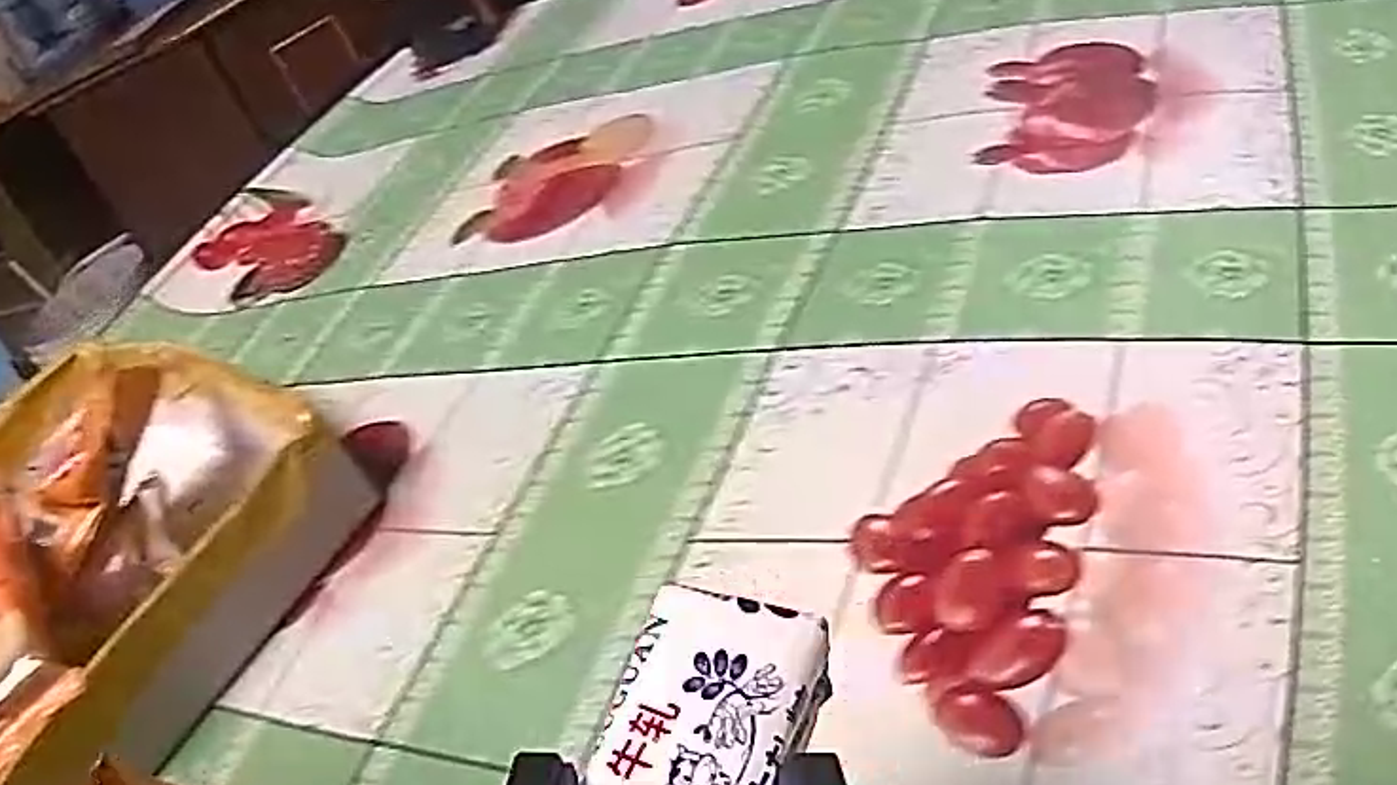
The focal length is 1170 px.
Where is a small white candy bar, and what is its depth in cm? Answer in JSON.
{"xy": [725, 675], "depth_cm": 12.4}
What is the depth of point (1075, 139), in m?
0.34
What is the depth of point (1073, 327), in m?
0.28
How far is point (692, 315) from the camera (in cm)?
35.0
